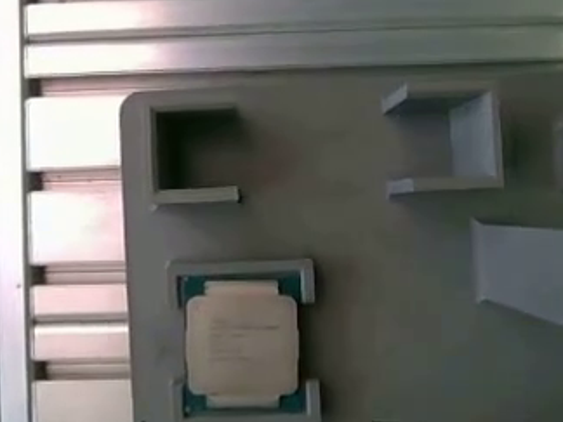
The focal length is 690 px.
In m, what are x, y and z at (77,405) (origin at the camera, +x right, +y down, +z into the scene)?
(-0.085, 0.081, 0.285)

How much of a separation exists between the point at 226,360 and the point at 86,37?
146 millimetres

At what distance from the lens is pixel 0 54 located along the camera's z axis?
0.921 ft

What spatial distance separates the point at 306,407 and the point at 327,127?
0.364ft

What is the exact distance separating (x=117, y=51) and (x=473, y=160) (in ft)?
0.492

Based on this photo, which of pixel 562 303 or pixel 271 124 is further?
pixel 271 124

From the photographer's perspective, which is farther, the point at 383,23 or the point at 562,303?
the point at 383,23

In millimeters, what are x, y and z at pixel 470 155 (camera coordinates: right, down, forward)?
(71, -21, 269)

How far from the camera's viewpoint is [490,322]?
29.0 centimetres

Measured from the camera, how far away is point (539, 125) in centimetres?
29.1

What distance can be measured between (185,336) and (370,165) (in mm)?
102

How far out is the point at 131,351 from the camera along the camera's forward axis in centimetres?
28.0

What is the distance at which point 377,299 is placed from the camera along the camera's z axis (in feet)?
0.939

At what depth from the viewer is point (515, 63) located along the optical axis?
29.6cm

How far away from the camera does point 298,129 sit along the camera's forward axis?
0.283 meters

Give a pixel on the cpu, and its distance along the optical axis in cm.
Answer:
[240,344], 26.7 cm

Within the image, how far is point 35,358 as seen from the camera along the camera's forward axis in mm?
284

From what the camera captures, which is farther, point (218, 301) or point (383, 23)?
point (383, 23)
